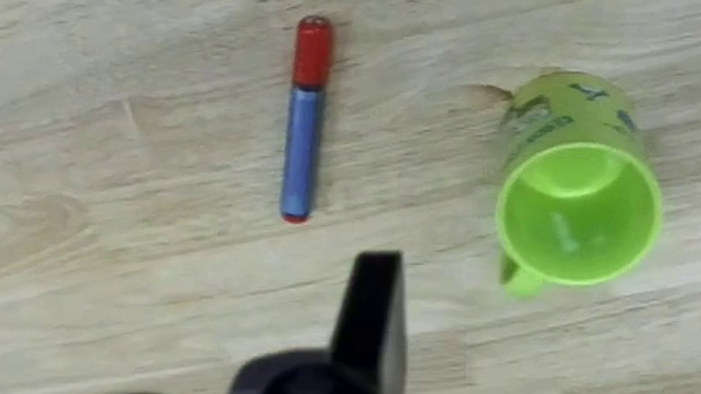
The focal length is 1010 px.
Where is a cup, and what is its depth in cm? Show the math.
Pixel: (580, 205)
Edge pixels: (565, 73), (584, 285)
Size in the image = √((584 - 565)² + (285 - 73)²) = 213 px
Physical size ≈ 12.0 cm
Depth = focal length · physical size / size in the image = 1010 · 12.0 / 213 = 56.9 cm
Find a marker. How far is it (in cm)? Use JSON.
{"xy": [312, 58], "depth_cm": 56.4}
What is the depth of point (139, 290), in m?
0.658
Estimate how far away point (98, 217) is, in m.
0.632
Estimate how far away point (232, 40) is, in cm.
57.6
